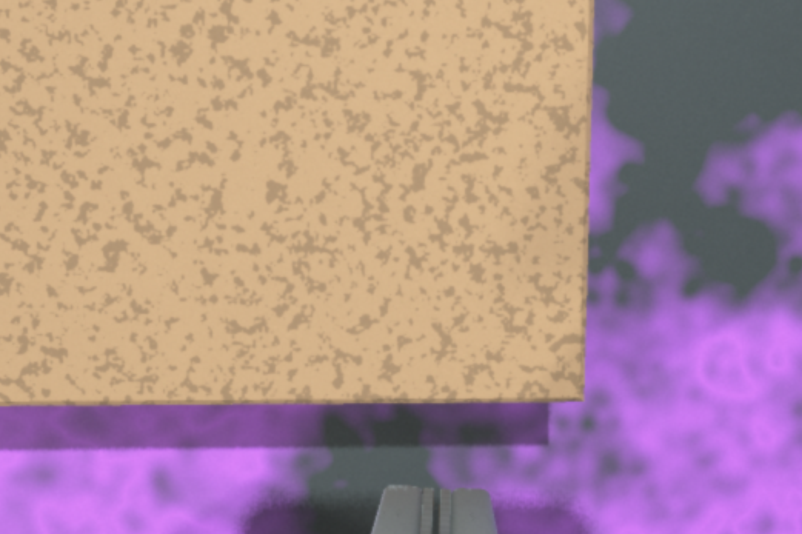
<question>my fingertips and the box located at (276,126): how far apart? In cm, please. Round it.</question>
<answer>6 cm.</answer>
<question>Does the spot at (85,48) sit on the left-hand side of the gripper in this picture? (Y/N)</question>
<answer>Y.</answer>
